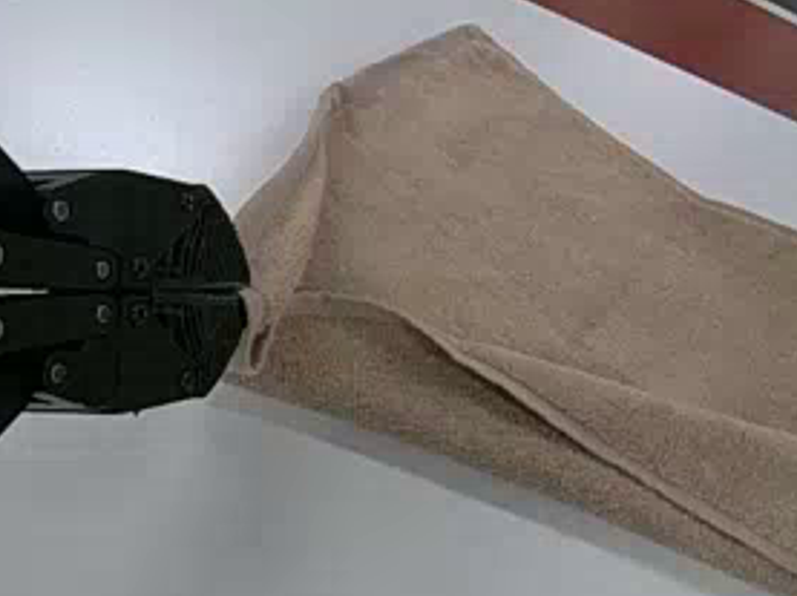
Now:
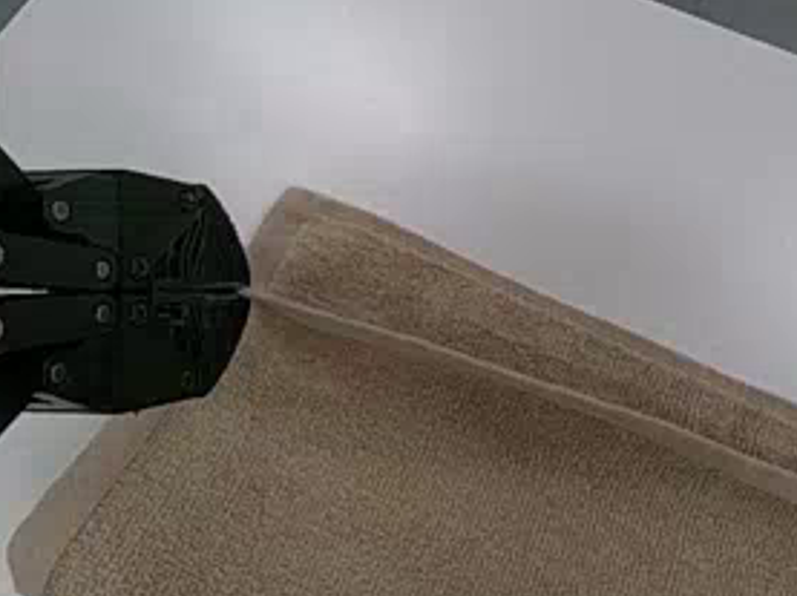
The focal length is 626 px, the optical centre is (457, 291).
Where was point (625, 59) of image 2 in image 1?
out of view
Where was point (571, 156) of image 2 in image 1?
[410, 39]
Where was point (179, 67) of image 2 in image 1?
out of view
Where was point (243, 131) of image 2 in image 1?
out of view
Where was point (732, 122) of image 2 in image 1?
[510, 35]
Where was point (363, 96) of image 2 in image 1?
out of view
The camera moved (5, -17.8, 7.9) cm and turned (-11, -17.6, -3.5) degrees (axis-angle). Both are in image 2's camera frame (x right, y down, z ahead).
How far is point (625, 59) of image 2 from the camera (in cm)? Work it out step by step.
In image 1: out of view, so can't triangulate
Depth ≈ 30.3 cm
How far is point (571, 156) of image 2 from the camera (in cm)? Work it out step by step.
In image 1: (410, 39)
Lens distortion: small
Corrected for the turn = (410, 39) rotated by (11, 17.6, 3.5) degrees = (633, -122)
Shift in y = -122 - 156 = -278 px
Pixels from centre = -122 - 291 = -413 px
Depth = (focal length · move down - pixels from centre · move ahead) / shift = (626 · (-17.8) - (-413) · 7.9) / (-278) = (-11142.8 - (-3262.7)) / (-278) = -7880.1 / (-278) = 28.3 cm
